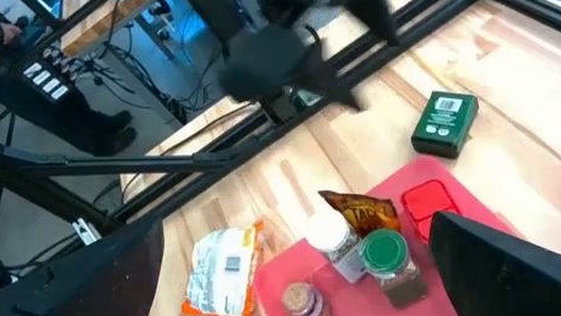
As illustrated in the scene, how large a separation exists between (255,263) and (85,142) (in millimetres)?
1748

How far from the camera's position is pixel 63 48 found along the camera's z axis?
1482mm

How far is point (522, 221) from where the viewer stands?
0.437 metres

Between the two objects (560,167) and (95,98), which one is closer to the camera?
(560,167)

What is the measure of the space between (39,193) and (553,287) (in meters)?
0.636

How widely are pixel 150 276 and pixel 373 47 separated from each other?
656 mm

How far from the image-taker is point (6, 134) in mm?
3322

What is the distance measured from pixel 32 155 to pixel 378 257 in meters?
0.479

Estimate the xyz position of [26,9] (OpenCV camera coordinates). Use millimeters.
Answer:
(-1038, -607, 1599)

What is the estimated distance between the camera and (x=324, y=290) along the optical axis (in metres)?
0.491

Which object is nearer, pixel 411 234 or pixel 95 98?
pixel 411 234

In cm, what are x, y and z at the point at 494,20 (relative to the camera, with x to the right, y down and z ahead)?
(32.0, -20.6, 61.0)

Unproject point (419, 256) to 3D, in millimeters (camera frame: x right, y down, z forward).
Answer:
(160, 114, 464)

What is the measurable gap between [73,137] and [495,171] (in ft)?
6.218

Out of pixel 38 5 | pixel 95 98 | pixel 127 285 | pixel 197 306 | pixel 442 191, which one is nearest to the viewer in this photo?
pixel 127 285

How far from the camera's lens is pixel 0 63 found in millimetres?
1546

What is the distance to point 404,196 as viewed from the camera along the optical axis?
42.5 cm

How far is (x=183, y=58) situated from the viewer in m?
2.321

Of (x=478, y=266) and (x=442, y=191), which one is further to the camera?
(x=442, y=191)

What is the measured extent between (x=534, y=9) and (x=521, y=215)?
0.319 metres

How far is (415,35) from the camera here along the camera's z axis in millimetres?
650

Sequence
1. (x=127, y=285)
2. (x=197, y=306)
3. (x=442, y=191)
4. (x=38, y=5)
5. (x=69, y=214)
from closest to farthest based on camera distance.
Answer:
1. (x=127, y=285)
2. (x=442, y=191)
3. (x=197, y=306)
4. (x=69, y=214)
5. (x=38, y=5)

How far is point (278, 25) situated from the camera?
25.4 cm
